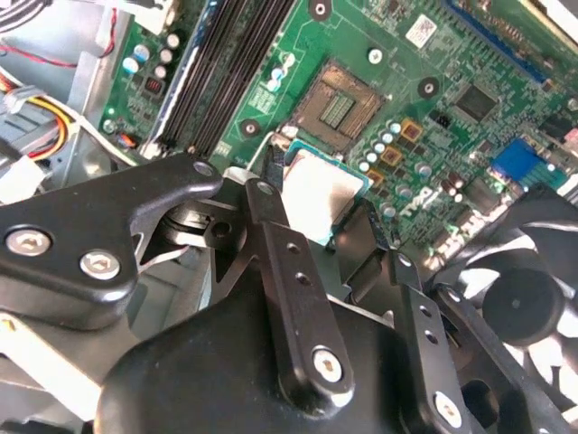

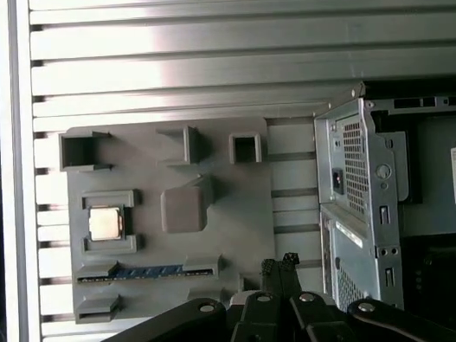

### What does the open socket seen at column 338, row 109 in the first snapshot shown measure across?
0.040 metres.

